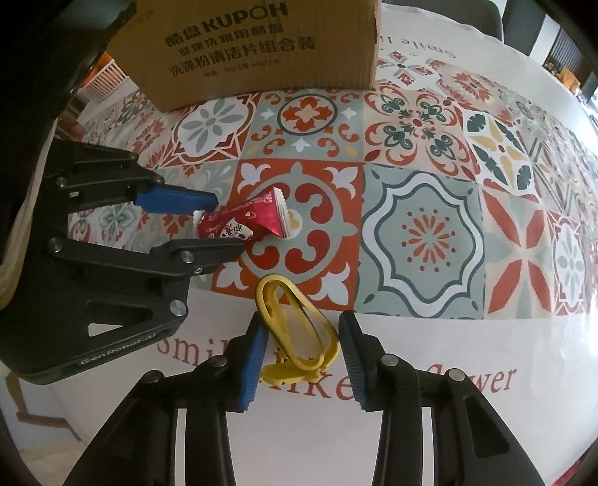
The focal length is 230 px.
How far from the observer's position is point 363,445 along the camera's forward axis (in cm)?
11.0

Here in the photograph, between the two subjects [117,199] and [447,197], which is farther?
[447,197]

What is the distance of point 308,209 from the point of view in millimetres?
145

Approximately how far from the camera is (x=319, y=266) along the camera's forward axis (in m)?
0.137

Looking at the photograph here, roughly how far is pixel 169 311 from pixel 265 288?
0.053m

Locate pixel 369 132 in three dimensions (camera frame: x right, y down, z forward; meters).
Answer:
(0.051, -0.095, 0.152)

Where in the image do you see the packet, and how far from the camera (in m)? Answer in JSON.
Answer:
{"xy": [254, 221], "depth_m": 0.131}

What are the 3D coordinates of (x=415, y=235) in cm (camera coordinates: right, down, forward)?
(7.1, -1.4, 13.2)

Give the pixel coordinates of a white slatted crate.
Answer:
[105,75]

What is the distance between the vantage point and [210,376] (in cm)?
6.8

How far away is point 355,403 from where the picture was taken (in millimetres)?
117

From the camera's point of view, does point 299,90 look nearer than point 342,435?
No

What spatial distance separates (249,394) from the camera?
7.1cm

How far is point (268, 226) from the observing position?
0.431ft

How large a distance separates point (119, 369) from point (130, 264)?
16.3cm

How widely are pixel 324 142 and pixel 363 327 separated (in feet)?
0.423

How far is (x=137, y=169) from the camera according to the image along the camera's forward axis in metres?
0.102

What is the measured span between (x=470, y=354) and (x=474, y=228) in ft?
0.282

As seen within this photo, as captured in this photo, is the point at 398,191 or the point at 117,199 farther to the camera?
the point at 398,191
